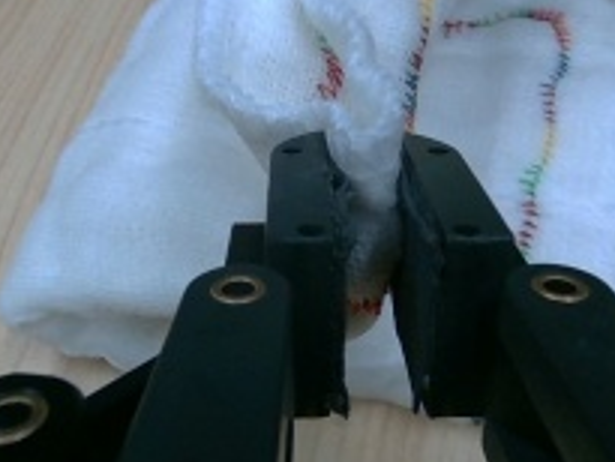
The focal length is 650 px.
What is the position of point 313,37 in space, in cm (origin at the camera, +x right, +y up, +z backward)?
(0.1, 3.3, -10.9)

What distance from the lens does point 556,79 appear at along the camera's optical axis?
0.591ft

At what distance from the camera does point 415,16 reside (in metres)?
0.117

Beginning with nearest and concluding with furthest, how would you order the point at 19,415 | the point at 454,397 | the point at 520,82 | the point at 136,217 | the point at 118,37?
the point at 19,415 → the point at 454,397 → the point at 136,217 → the point at 520,82 → the point at 118,37

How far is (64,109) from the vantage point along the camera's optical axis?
0.197m

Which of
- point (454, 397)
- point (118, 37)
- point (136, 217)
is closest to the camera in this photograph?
point (454, 397)

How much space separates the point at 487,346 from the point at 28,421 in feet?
0.172

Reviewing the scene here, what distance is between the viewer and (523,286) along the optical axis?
0.246ft

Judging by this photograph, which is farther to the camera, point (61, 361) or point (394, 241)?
point (61, 361)

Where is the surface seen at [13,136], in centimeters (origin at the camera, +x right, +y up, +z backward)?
(-8.8, 2.8, -19.4)

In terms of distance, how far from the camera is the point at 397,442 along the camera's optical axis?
0.143 metres

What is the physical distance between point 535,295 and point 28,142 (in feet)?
0.540

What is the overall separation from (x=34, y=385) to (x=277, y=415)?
0.082 feet

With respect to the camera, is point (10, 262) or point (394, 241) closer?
point (394, 241)

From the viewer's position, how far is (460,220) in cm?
8.1

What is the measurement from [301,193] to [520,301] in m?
0.032

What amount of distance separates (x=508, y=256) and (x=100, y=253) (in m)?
0.104

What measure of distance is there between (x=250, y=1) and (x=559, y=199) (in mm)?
97

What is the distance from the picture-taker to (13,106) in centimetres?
20.0

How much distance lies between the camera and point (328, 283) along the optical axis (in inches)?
3.12

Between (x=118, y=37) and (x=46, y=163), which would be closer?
(x=46, y=163)

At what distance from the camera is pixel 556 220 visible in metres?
0.161

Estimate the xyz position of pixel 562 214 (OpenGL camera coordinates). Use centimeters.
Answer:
(6.4, 0.4, -16.2)
